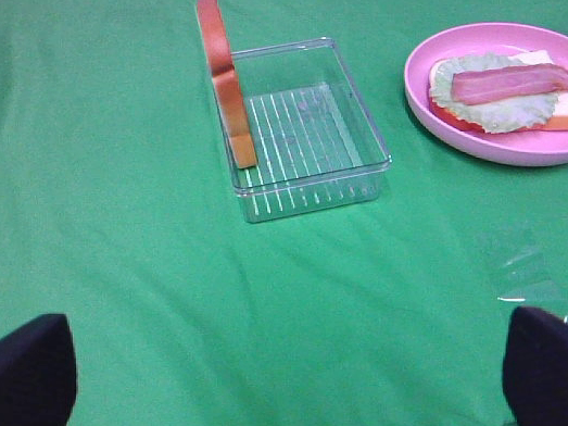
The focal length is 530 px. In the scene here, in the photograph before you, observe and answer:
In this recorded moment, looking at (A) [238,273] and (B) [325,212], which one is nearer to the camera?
(A) [238,273]

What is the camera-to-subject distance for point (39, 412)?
0.11 metres

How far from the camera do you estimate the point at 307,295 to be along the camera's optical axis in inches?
16.29

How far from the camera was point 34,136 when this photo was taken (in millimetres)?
544

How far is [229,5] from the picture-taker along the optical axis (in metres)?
0.69

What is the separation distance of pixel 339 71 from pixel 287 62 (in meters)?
0.06

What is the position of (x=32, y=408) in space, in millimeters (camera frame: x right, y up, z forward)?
(-48, -37, 104)

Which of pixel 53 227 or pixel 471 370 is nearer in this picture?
pixel 471 370

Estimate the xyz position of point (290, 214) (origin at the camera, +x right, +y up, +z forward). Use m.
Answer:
(0.006, -0.001, 0.461)

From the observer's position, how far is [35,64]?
624 millimetres

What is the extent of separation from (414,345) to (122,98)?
39.6cm

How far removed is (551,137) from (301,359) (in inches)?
12.60

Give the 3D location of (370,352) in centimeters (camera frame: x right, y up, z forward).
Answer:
(6.2, -9.9, 38.2)

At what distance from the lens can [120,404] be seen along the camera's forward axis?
366mm

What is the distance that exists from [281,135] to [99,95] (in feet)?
0.69

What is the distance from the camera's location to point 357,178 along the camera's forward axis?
0.45 meters

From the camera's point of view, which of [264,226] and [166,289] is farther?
[264,226]

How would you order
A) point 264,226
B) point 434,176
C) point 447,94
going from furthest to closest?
point 447,94
point 434,176
point 264,226

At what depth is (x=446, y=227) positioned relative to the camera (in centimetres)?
45.0

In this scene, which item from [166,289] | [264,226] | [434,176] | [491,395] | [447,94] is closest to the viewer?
[491,395]

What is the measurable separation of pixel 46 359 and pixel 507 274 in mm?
382

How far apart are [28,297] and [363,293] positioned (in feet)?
0.85

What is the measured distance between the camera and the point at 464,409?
1.164 feet
